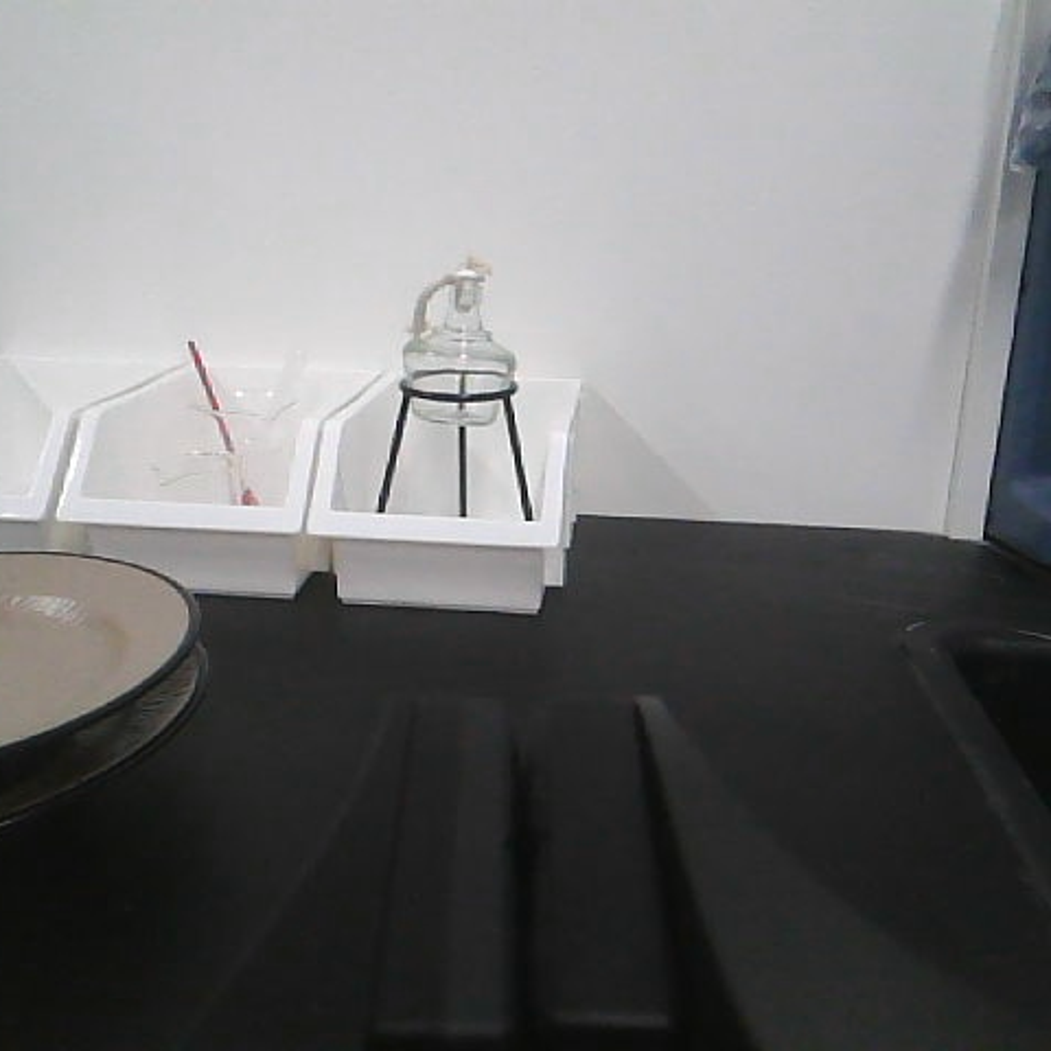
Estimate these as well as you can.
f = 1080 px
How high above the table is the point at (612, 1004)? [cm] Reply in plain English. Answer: Measured up from the table, the point at (612, 1004) is at 21.8 cm.
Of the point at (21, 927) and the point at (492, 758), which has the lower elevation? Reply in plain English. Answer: The one that's lower is the point at (21, 927).
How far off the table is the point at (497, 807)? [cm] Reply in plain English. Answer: Relative to the table, the height of the point at (497, 807) is 22.0 cm.
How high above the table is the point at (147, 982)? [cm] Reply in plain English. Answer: The point at (147, 982) is 0.0 cm above the table.
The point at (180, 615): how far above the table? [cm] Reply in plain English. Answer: Relative to the table, the height of the point at (180, 615) is 7.3 cm.
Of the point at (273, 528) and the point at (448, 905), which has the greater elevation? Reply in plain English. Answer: The one that's higher is the point at (448, 905).
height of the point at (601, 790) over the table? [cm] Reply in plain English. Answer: The point at (601, 790) is 21.9 cm above the table.
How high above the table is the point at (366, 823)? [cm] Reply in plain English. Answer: Relative to the table, the height of the point at (366, 823) is 21.9 cm.
